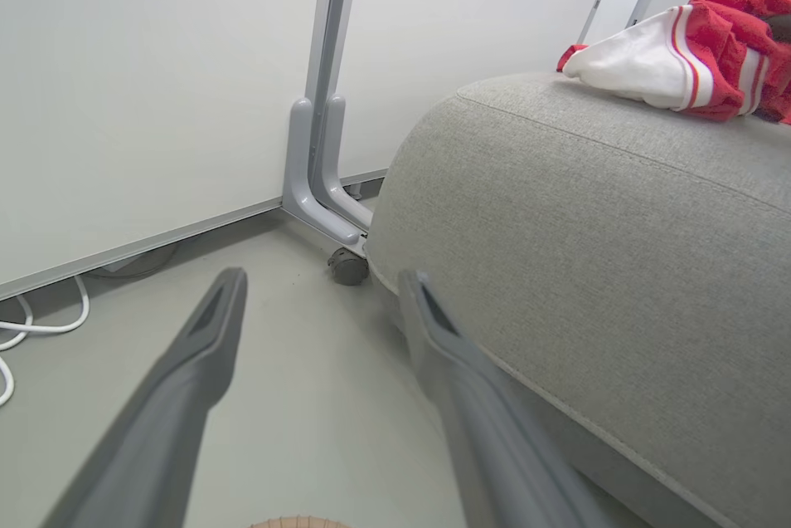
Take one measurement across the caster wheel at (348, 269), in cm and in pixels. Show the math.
True size ≈ 6.5 cm
Edges: (329, 258), (364, 278)
Size in pixels = √((364 - 329)² + (278 - 258)²) = 40 px
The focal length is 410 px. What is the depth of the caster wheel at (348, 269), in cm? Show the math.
Depth = focal length × true size / size in pixels = 410 × 6.5 / 40 = 66.6 cm
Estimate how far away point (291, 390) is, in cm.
47.9
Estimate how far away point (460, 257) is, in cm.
39.1
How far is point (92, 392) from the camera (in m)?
0.435
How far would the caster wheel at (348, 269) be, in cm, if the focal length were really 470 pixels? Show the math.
Depth = focal length × true size / size in pixels = 470 × 6.5 / 40 = 76.4 cm
